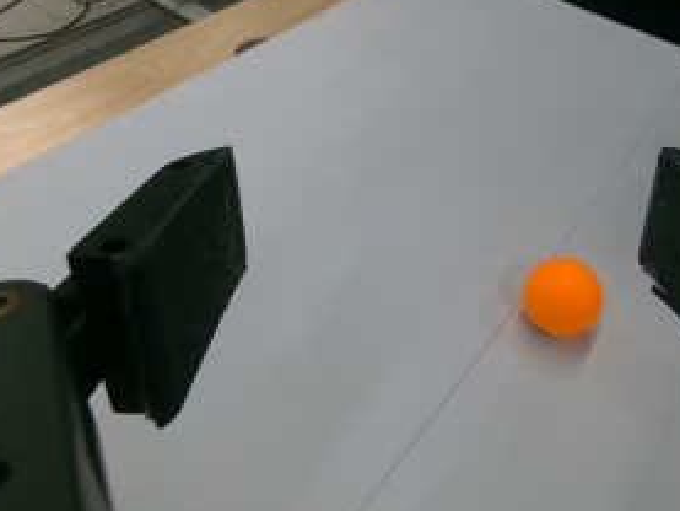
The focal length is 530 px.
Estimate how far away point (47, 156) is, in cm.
34.7
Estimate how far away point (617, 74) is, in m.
0.461
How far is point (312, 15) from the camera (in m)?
0.490
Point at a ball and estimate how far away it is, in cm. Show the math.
Pixel: (563, 296)
Endpoints: (521, 297), (602, 297)
Size in the image = 602 - 521 = 81 px
True size ≈ 3.9 cm
Distance = focal length · true size / size in the image = 530 · 3.9 / 81 = 25.5 cm
